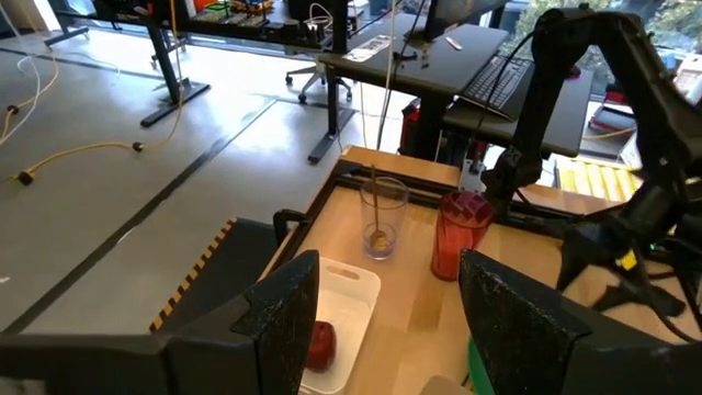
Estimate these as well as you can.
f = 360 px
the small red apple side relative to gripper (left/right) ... left
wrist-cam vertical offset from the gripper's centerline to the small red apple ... down: 29.1cm
